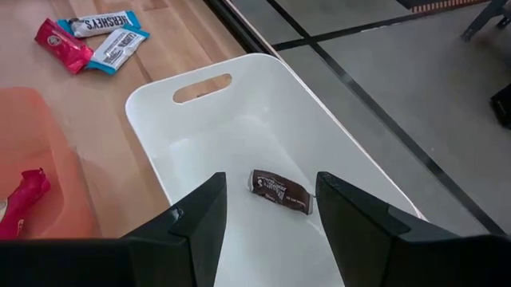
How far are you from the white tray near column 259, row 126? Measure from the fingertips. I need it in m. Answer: about 0.18 m
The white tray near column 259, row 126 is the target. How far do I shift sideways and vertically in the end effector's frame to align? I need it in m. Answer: 0.01 m left, then 0.03 m down
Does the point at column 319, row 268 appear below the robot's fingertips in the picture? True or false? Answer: true
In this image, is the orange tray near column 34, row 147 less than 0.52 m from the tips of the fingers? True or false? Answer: true
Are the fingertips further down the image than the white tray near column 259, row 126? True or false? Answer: true
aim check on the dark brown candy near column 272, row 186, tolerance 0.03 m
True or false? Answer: false
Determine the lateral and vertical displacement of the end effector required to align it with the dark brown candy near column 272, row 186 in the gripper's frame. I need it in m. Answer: 0.01 m right, then 0.06 m down
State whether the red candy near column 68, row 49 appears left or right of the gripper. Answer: left
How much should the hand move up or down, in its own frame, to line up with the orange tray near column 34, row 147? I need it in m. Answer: 0.03 m down
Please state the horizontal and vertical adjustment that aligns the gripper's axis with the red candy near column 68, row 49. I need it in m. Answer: 0.22 m left, then 0.05 m up
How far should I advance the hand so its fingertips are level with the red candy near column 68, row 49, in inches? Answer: about 8 in
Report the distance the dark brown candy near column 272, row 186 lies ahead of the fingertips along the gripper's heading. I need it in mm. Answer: about 106 mm
